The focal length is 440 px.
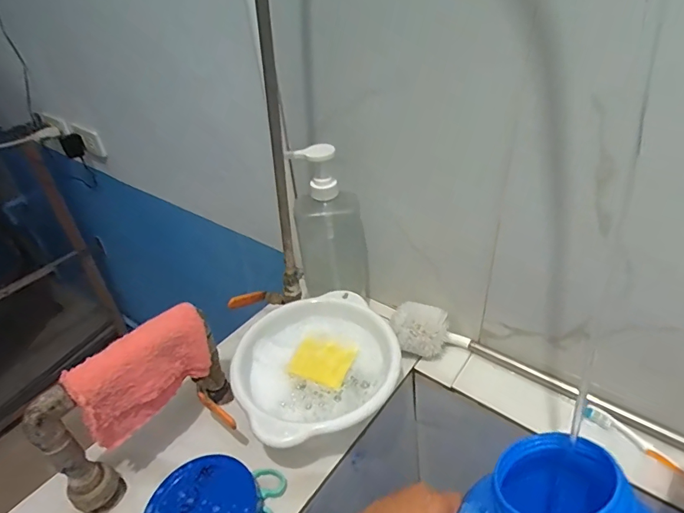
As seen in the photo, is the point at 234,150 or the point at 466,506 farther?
the point at 234,150

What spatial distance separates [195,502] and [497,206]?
0.459 m

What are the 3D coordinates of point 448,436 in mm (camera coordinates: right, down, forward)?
(176, 298, 721)

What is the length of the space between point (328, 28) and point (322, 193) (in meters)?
0.197

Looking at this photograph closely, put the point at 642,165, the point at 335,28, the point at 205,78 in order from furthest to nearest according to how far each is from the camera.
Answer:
the point at 205,78 > the point at 335,28 > the point at 642,165

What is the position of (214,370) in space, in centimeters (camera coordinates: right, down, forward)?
(-15.9, 14.2, 55.4)

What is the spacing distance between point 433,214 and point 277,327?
259 millimetres

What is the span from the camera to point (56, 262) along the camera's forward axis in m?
1.452

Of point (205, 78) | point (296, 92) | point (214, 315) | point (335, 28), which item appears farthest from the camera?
point (214, 315)

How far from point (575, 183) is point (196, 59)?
3.666ft

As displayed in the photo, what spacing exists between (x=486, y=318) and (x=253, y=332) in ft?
1.024

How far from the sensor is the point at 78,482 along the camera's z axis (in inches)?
17.97

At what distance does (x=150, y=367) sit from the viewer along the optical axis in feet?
1.513

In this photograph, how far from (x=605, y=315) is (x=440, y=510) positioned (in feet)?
0.894

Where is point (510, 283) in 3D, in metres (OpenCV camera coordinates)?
(0.210, 0.034, 0.541)

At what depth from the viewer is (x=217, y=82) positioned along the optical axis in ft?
4.345

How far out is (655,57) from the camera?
0.358m

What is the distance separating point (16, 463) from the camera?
1.405 meters

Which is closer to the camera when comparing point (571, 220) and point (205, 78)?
point (571, 220)

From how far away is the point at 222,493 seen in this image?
466 millimetres

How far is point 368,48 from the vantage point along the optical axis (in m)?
0.548

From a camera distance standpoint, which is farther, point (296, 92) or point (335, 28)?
point (296, 92)

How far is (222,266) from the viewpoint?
1.414 metres
